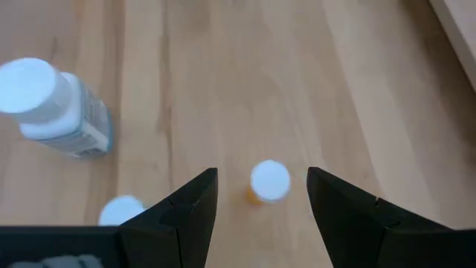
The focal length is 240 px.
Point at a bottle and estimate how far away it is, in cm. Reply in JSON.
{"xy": [62, 115], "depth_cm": 15.7}
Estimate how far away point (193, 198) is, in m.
0.07
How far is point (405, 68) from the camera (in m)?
0.27
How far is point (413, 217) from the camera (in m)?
0.06
